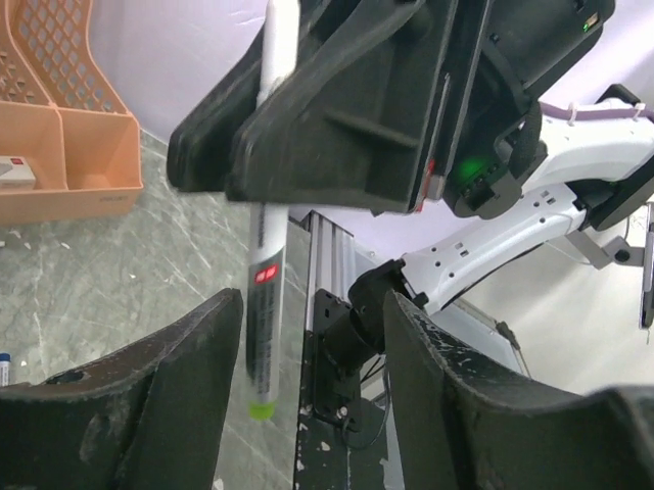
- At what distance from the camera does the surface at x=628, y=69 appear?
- 682 millimeters
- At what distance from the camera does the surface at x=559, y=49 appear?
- 216 millimeters
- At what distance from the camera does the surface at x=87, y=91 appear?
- 507 millimeters
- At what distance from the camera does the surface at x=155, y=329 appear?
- 427 millimeters
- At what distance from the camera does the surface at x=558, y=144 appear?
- 322 millimeters
